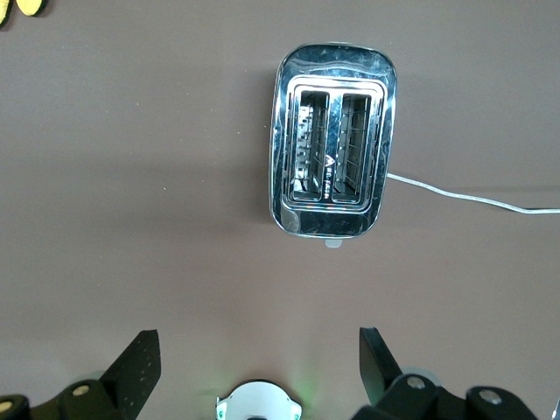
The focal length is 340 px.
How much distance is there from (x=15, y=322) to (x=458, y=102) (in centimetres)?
97.1

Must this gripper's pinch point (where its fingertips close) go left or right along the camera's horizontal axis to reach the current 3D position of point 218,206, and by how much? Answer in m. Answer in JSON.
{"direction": "left", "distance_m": 0.109}

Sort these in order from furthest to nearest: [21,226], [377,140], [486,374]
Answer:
1. [486,374]
2. [21,226]
3. [377,140]

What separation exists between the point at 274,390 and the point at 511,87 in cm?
74.7

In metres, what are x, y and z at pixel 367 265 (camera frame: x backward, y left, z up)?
(-0.668, -0.168, -0.107)

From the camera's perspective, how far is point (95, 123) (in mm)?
596

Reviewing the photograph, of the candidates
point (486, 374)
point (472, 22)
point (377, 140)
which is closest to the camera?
point (377, 140)

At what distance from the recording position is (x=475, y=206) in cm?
63.8

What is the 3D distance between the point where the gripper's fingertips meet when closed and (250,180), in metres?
0.478

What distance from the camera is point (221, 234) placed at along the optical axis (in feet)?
2.139

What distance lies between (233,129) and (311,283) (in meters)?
0.334

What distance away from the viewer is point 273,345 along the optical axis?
71.5cm

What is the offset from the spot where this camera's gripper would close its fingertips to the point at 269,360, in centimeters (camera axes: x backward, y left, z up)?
(-56.1, 1.5, -26.1)

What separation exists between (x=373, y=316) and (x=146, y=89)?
0.612 metres

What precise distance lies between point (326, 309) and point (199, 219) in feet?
1.032

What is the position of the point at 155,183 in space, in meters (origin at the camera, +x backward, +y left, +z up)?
(-0.626, 0.234, 0.052)

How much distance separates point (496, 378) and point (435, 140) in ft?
1.802

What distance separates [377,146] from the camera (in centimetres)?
43.4

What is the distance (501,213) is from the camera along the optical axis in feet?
2.102

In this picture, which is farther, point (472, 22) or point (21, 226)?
point (21, 226)

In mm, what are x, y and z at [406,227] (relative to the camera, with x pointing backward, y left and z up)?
(-648, -238, -30)

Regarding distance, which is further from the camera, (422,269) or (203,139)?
(422,269)

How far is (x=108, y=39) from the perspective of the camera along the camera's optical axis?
1.846 feet

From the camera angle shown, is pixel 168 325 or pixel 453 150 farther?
pixel 168 325

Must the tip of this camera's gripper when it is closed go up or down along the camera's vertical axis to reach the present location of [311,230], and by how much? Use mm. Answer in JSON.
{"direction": "up", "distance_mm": 34}

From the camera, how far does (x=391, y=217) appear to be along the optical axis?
0.643 meters

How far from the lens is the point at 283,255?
0.663 meters
